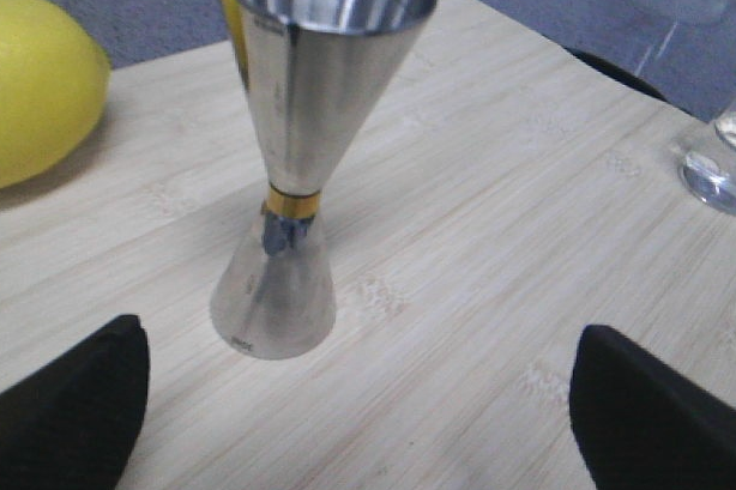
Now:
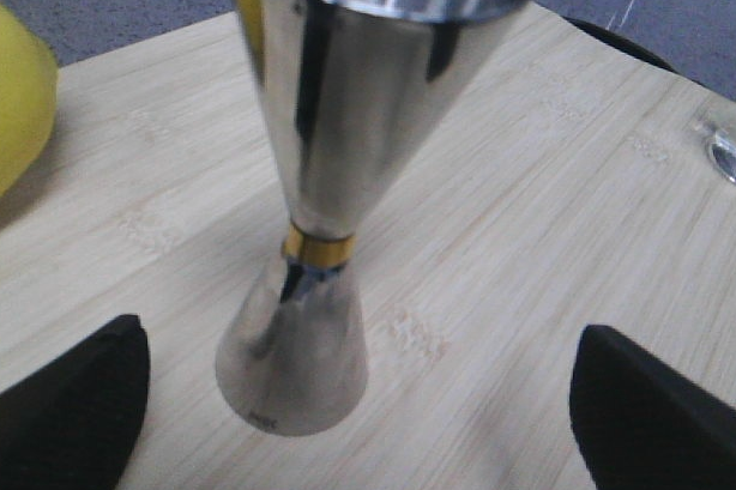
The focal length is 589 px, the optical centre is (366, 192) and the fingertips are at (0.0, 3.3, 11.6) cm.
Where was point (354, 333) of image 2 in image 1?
[321, 280]
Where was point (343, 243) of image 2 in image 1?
[309, 199]
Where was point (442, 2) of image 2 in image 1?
[377, 21]
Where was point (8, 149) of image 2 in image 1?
[65, 126]
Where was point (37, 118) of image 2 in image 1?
[89, 105]
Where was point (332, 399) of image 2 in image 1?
[300, 332]
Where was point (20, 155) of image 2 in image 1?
[74, 132]
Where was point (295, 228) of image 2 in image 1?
[272, 187]
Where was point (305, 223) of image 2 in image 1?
[278, 182]
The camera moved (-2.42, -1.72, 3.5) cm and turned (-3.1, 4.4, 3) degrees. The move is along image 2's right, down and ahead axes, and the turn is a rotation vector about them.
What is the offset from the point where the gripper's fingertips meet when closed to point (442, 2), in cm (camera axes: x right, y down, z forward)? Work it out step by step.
Same point in image 1: (377, 21)
Lens distortion: small
Corrected for the turn = (377, 21) rotated by (3.1, -4.4, -3) degrees = (322, -14)
Parallax in x = 322 - 442 = -120 px
Pixels from centre = 322 - 366 = -44 px
Depth = (focal length · move right - pixels from centre · move ahead) / parallax = (589 · (-2.42) - (-44) · 3.5) / (-120) = (-1425.38 - (-154)) / (-120) = -1271.38 / (-120) = 10.6 cm
Right of the camera = (x - centre x) · depth / focal length = (442 - 366) · 10.6 / 589 = 1.4 cm
Down from the camera = (y - centre y) · depth / focal length = (2 - 192) · 10.6 / 589 = -3.4 cm
From the fingertips = (right, down, depth) - fingertips = (1.4, -3.4, 10.6) - (0.0, 3.3, 11.6) = (1.4, -6.7, -1.0) cm
Is that point where the fingertips would close? no
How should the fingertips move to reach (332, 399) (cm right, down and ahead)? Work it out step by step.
Same point in image 1: (300, 332)
Lens distortion: small
Corrected for the turn = (300, 332) rotated by (3.1, -4.4, -3) degrees = (261, 305)
Parallax in y = 305 - 399 = -94 px
Pixels from centre = 305 - 192 = 113 px
Depth = (focal length · move down - pixels from centre · move ahead) / parallax = (589 · (-1.72) - 113 · 3.5) / (-94) = (-1013.08 - 395.5) / (-94) = -1408.58 / (-94) = 15.0 cm
Right of the camera = (x - centre x) · depth / focal length = (332 - 366) · 15.0 / 589 = -0.9 cm
Down from the camera = (y - centre y) · depth / focal length = (399 - 192) · 15.0 / 589 = 5.3 cm
From the fingertips = (right, down, depth) - fingertips = (-0.9, 5.3, 15.0) - (0.0, 3.3, 11.6) = (-0.9, 2.0, 3.4) cm
Is that point where the fingertips would close? no
